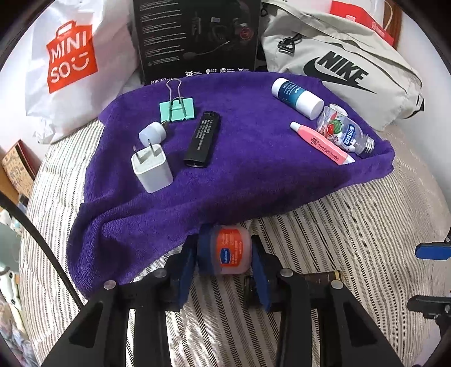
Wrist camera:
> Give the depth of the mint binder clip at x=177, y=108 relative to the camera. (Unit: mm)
184 mm.
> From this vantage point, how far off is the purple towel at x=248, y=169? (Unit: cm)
15.4 cm.
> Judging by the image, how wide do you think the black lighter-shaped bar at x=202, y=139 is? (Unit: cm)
2.3 cm.
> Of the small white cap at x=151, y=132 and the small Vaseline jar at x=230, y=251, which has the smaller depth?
The small Vaseline jar.
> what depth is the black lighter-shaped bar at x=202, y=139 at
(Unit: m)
0.158 m.
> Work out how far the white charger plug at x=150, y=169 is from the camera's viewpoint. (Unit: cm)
12.0 cm.
